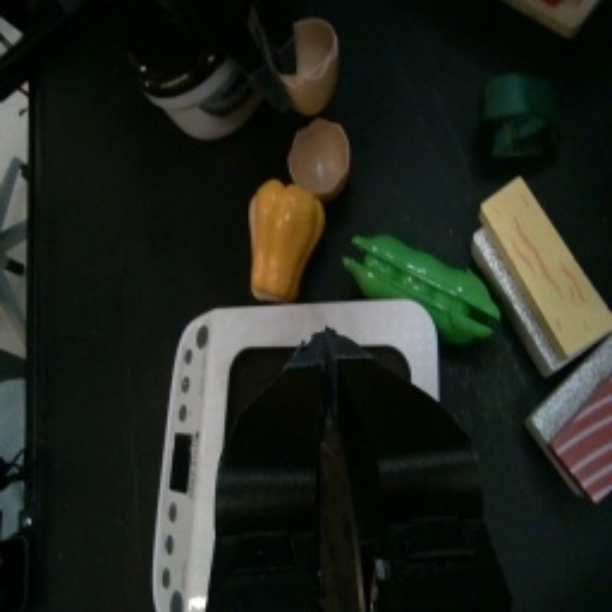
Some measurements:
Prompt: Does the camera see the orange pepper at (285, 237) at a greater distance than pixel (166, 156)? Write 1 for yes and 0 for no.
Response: 0

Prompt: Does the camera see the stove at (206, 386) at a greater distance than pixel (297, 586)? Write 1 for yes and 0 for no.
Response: 1

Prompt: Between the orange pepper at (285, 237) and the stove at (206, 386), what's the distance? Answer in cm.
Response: 9.5 cm.

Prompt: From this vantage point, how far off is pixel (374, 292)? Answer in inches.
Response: 9.3 in.

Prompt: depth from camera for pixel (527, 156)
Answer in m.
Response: 0.238 m.

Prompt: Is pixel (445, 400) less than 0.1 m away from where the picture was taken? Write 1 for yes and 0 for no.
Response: 0

